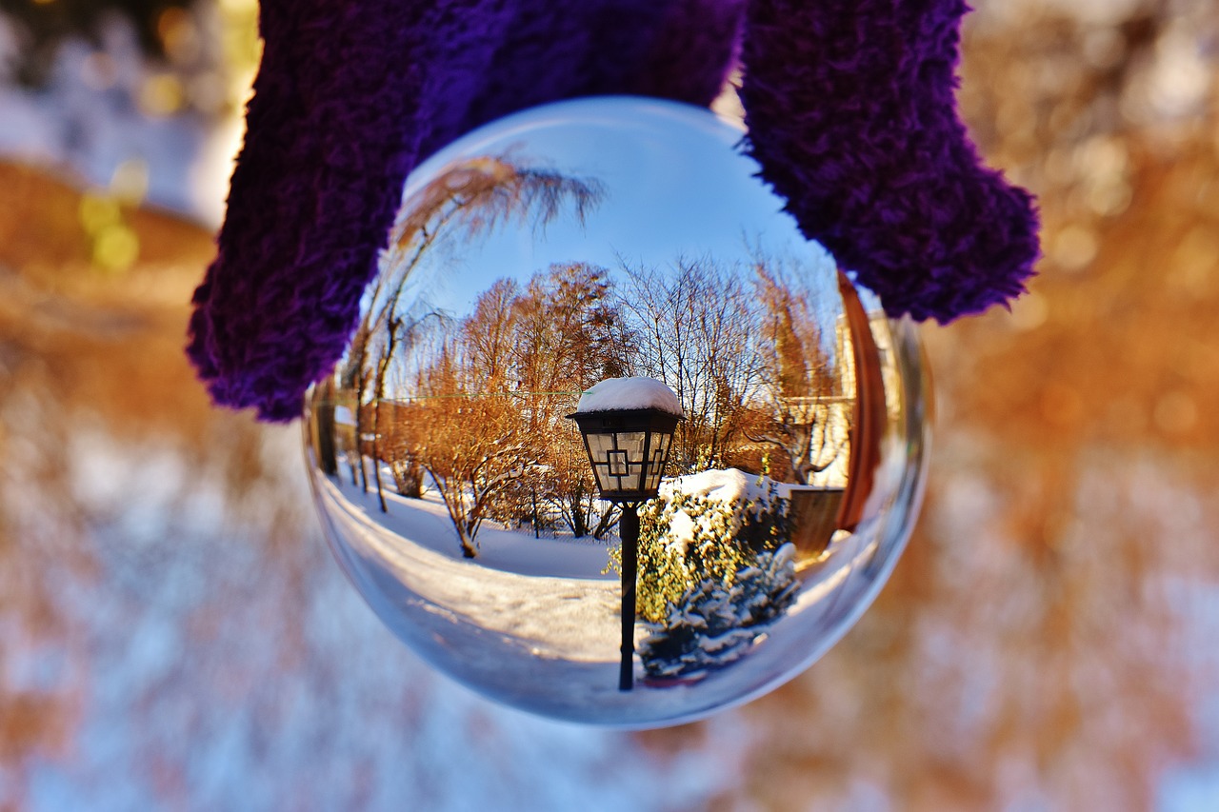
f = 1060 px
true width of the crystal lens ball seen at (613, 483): 3.1 inches
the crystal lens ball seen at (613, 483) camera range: 5.0 inches
